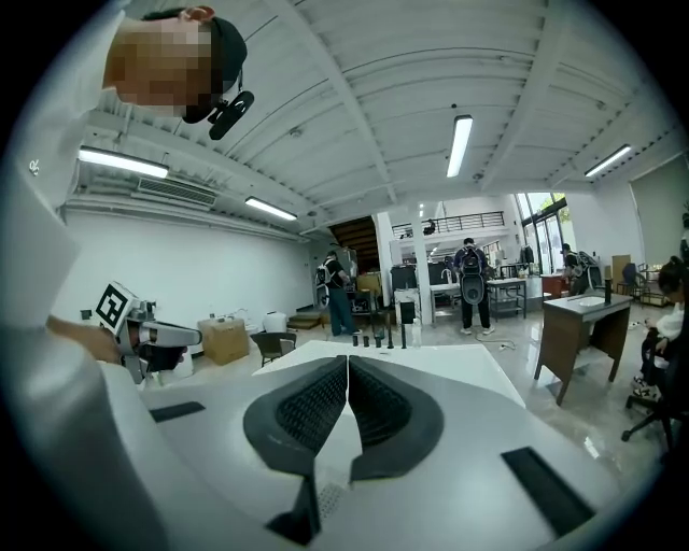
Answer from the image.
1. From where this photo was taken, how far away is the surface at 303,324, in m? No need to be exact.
3.71m
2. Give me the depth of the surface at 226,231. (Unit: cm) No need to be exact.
268cm
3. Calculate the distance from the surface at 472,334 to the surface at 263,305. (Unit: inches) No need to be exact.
161in
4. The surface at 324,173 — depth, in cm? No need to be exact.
224cm
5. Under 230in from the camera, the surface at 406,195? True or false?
true
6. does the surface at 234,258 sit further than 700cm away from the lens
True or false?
false
